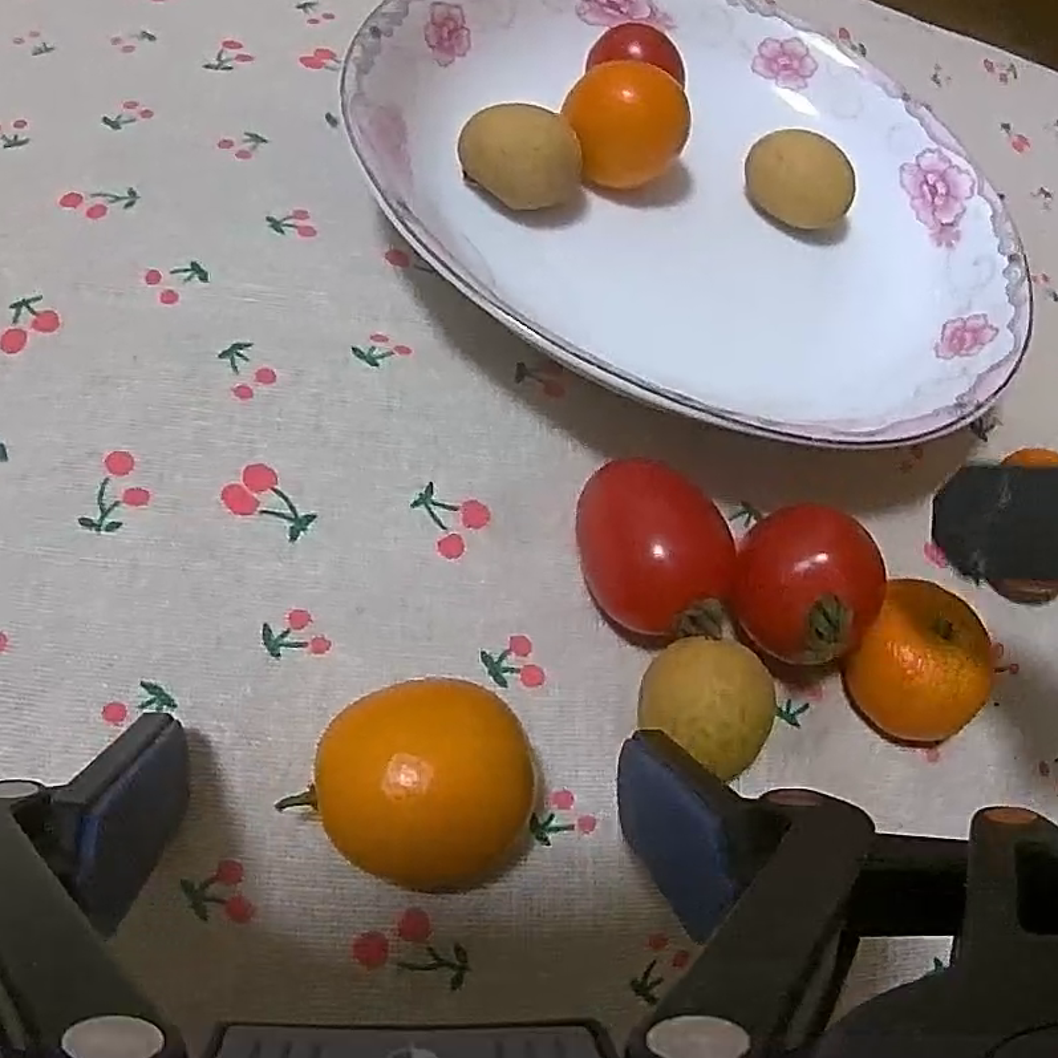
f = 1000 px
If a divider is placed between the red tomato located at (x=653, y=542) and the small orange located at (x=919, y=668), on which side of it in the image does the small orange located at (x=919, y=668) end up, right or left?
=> Right.
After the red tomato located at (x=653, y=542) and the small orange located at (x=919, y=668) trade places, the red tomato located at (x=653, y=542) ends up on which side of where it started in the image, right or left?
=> Right.
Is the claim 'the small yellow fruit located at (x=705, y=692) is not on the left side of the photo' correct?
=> Yes.
